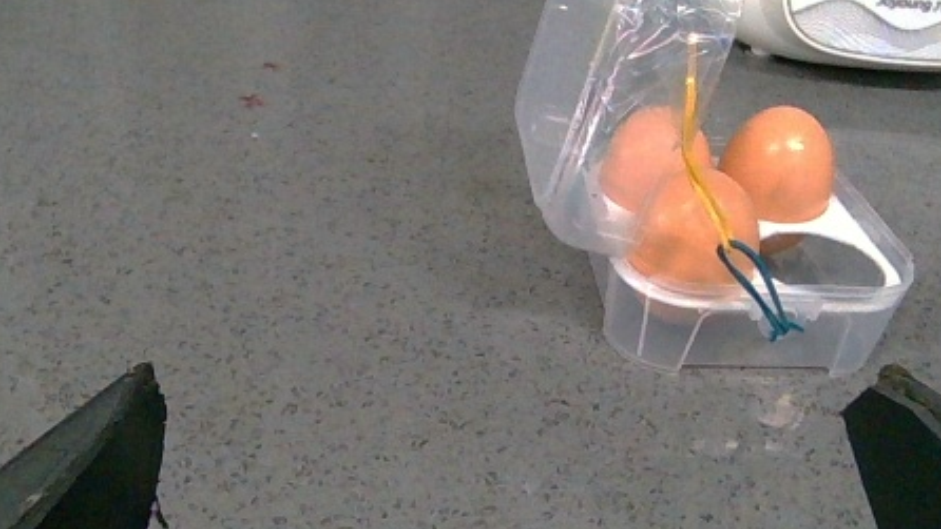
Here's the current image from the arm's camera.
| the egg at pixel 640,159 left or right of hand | Right |
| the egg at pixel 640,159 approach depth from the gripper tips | 13.6 centimeters |
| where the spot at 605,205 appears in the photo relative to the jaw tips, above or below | Above |
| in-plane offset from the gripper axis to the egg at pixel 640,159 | Right: 5.0 centimeters, then down: 3.5 centimeters |
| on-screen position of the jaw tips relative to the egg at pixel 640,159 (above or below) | Below |
